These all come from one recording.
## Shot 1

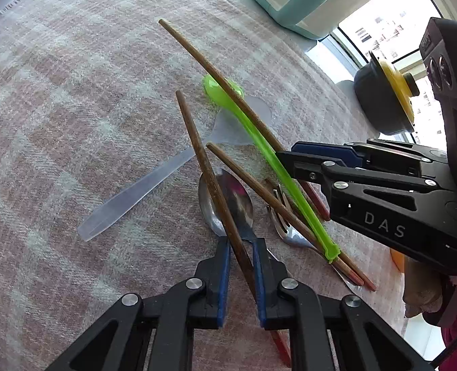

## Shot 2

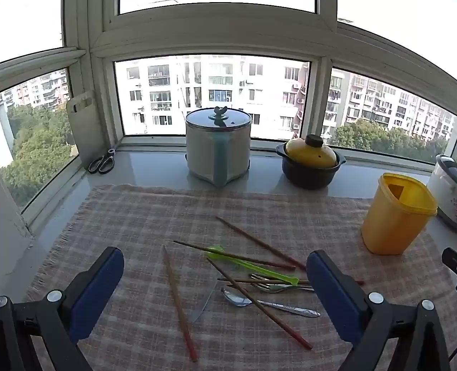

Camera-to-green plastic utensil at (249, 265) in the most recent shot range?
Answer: Close to 349 mm.
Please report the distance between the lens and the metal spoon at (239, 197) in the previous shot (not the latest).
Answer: Its depth is about 134 mm.
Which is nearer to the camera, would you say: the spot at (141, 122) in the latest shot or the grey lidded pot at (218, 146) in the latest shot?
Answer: The grey lidded pot at (218, 146) in the latest shot is the nearer one.
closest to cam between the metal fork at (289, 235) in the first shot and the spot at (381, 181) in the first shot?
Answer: The spot at (381, 181) in the first shot, I think.
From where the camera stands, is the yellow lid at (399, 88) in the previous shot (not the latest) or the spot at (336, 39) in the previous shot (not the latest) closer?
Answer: Looks like the yellow lid at (399, 88) in the previous shot (not the latest).
